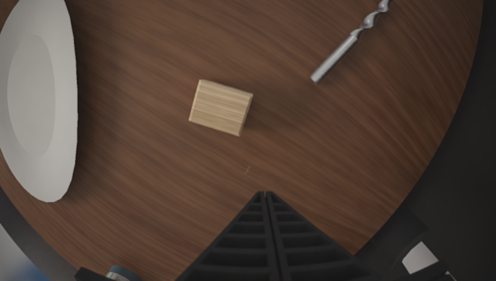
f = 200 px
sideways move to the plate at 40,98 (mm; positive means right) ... -242
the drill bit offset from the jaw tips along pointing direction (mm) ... 32
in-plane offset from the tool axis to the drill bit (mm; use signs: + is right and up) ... (+60, +96)
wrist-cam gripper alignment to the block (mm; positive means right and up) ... (-26, +51)
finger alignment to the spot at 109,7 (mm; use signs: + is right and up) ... (-130, +142)
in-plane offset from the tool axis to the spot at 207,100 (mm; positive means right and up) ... (-34, +55)
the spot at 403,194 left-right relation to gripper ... right
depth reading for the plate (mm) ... 135
